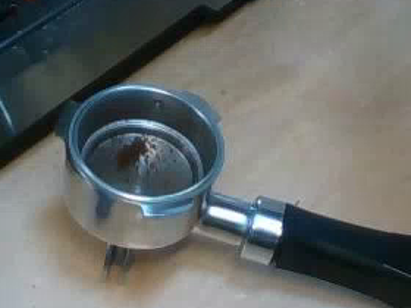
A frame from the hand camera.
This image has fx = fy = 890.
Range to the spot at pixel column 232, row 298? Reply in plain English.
It's roughly 364 millimeters from the lens.
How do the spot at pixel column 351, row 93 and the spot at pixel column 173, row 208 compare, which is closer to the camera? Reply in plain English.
The spot at pixel column 173, row 208.
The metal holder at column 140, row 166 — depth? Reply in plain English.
About 349 millimeters.
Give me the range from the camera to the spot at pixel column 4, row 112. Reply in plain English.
I'd estimate 371 millimeters.
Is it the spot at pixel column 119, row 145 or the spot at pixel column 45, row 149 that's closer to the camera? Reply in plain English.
The spot at pixel column 119, row 145 is nearer.
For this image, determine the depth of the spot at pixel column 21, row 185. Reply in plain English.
396 millimeters.
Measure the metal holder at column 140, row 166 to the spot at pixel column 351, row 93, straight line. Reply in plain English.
About 143 millimeters, straight-line.
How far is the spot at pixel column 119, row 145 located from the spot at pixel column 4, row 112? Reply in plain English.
Somewhere around 55 millimeters.
